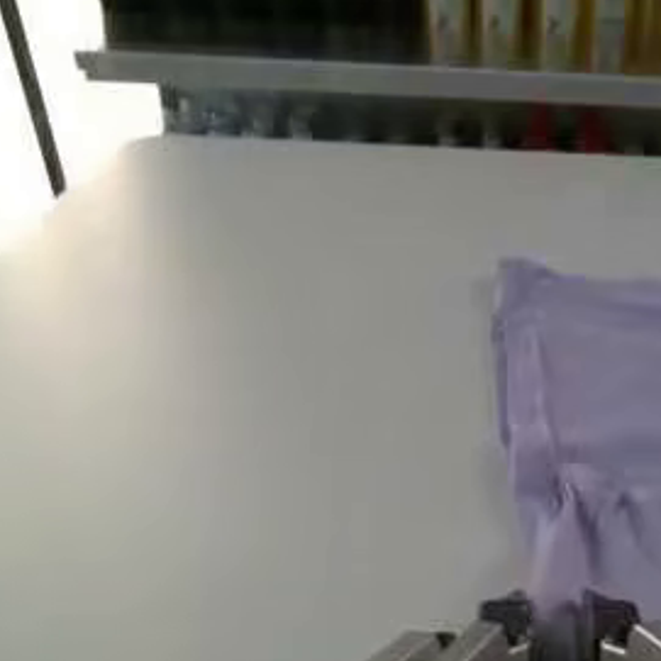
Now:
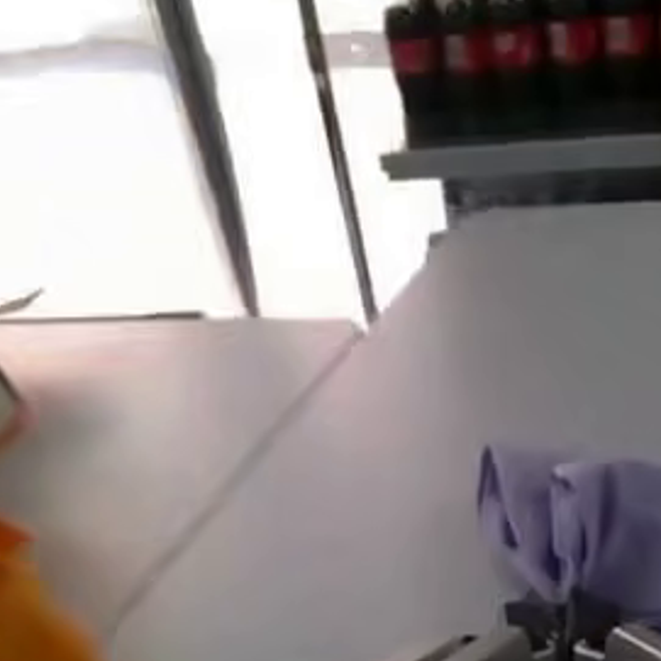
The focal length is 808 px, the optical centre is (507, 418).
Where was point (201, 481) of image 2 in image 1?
out of view
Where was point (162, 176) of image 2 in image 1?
out of view
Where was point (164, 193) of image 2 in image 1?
out of view
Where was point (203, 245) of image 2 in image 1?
out of view
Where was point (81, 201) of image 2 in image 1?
out of view
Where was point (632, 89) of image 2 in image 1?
[342, 15]
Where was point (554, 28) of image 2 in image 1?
out of view
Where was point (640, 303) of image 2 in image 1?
[267, 237]
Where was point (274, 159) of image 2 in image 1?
out of view
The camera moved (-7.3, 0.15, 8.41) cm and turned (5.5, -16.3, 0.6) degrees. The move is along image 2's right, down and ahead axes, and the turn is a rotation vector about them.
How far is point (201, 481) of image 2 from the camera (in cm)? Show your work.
Same point in image 1: out of view, so can't triangulate
Estimated depth ≈ 33.3 cm
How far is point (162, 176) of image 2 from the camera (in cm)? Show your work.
Same point in image 1: out of view, so can't triangulate
Estimated depth ≈ 190.1 cm
